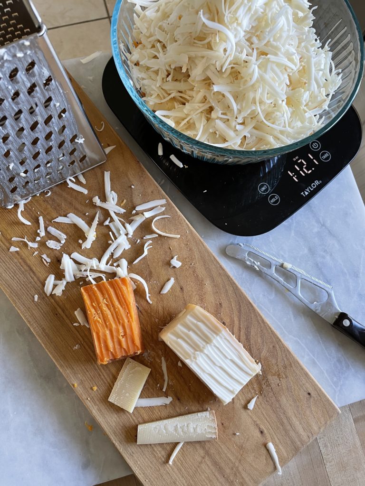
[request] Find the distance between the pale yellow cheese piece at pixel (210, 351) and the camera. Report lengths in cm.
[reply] 49.8 centimetres.
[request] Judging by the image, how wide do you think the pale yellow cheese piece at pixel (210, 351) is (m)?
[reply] 0.048 metres.
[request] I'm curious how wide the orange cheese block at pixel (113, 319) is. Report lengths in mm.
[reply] 43 millimetres.
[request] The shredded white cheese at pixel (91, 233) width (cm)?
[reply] 0.8 centimetres.
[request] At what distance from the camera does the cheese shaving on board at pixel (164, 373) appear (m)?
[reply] 0.511 metres.
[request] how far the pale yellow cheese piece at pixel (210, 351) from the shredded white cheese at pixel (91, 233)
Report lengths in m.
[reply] 0.156 metres.
